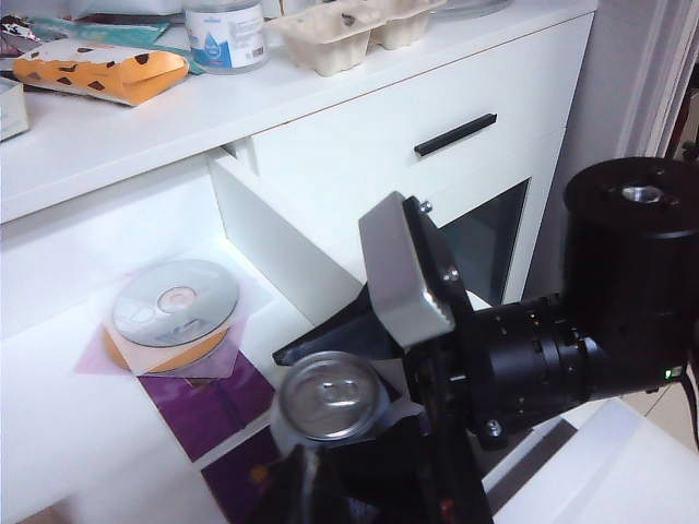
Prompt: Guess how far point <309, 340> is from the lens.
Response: around 27.8 cm

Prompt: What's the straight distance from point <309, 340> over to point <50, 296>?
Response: around 33.9 cm

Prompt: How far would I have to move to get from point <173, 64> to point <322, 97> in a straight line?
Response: around 15.8 cm

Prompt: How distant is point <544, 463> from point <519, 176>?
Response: around 70.2 cm

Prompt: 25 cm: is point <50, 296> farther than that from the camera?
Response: yes

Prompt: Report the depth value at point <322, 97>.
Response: around 52.2 cm

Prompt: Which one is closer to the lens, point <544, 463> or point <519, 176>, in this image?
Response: point <544, 463>

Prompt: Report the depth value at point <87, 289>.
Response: around 50.5 cm

